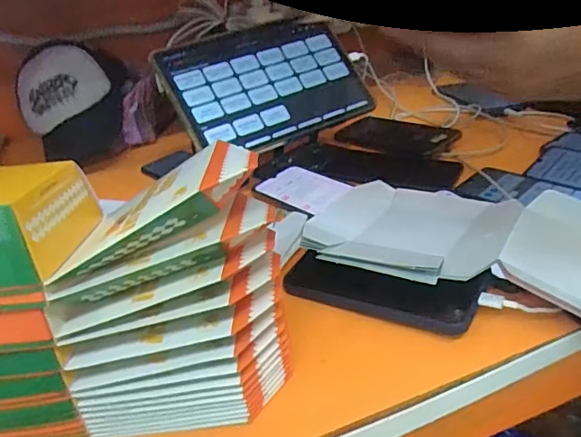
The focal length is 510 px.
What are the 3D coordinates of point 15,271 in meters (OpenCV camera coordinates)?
(-0.156, 0.030, 0.291)

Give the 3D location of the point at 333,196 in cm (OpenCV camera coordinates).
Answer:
(4.8, -2.5, 57.3)

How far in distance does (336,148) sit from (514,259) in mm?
347

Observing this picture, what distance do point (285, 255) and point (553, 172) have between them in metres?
0.32

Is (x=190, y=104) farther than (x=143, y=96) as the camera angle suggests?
No

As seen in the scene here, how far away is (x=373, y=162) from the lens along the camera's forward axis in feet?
2.22

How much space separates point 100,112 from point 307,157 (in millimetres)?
323

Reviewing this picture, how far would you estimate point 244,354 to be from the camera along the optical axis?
327 millimetres

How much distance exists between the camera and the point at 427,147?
26.38 inches

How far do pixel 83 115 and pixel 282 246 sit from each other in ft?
1.38

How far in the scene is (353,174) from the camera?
669mm

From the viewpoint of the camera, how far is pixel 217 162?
31.8cm

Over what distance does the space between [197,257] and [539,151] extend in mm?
488

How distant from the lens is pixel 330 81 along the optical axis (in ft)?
2.21

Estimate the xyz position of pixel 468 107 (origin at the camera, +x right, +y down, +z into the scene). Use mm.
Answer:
(259, -161, 743)

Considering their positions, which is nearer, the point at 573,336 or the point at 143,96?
the point at 573,336

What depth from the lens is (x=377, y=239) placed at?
485mm

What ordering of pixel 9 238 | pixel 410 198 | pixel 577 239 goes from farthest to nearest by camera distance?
pixel 410 198 > pixel 577 239 > pixel 9 238

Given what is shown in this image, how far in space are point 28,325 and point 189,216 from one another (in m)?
0.11

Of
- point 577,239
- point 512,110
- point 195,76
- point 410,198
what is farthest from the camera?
point 512,110

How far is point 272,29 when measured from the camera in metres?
0.68

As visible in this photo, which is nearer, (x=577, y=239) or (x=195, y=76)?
(x=577, y=239)

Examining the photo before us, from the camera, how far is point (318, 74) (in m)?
0.67
